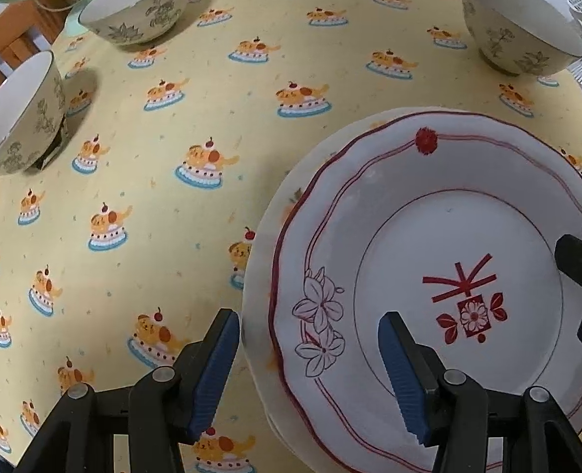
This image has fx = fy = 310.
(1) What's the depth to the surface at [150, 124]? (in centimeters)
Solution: 21.1
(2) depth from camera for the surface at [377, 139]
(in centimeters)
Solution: 12.8
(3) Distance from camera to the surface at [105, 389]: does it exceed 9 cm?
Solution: Yep.
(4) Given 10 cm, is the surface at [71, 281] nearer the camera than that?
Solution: Nope.
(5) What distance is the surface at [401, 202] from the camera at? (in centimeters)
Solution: 13.6
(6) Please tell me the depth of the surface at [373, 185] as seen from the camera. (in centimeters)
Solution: 13.0
